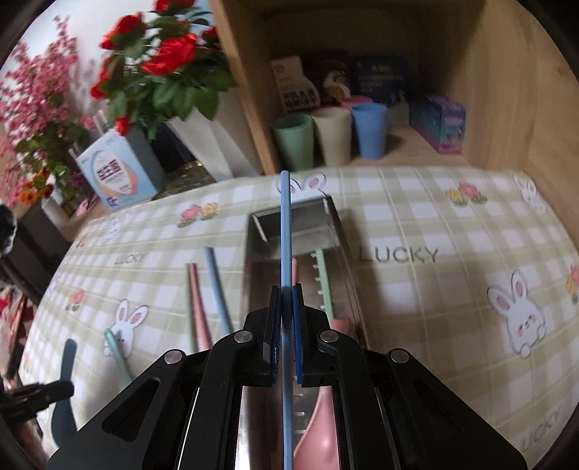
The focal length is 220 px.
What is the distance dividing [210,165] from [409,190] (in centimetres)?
34.6

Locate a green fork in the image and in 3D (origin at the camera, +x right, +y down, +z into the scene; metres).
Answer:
[323,278], at (0.036, 0.037, 0.212)

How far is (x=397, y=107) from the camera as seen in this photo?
0.466 metres

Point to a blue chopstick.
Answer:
[285,231]

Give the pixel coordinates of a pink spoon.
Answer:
(318, 434)

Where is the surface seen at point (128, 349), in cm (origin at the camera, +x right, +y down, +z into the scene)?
(-19.4, 13.5, 20.1)

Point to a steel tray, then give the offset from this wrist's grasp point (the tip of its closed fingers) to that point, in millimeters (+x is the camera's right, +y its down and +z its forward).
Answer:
(344, 260), offset (48, -19, 53)

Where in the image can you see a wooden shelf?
(489, 90)

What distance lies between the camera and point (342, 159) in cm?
39.8

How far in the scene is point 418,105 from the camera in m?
0.405

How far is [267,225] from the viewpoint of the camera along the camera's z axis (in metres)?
0.261

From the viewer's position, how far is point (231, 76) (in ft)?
0.765

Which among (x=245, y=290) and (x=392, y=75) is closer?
(x=245, y=290)

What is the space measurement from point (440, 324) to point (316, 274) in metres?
0.133

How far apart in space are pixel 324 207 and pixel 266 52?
0.391m

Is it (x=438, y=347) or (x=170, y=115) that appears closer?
(x=438, y=347)

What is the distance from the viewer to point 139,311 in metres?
0.240

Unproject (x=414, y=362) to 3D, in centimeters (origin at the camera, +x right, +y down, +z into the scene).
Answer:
(4.5, 4.3, 6.1)

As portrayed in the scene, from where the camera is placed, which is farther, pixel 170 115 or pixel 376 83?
pixel 376 83

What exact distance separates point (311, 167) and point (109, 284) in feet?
1.396

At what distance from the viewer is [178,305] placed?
23.5 centimetres

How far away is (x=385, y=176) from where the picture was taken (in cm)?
31.5
